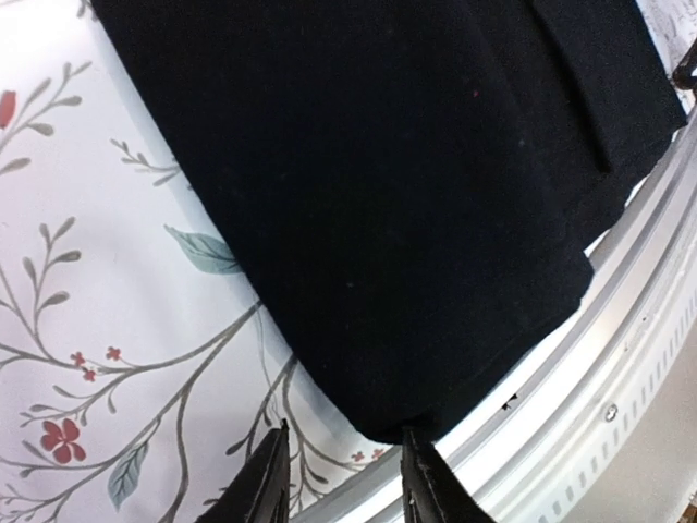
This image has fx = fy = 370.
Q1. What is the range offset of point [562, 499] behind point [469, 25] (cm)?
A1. 4.7cm

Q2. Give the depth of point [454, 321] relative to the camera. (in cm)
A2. 10.7cm

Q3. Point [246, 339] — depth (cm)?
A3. 9.5cm

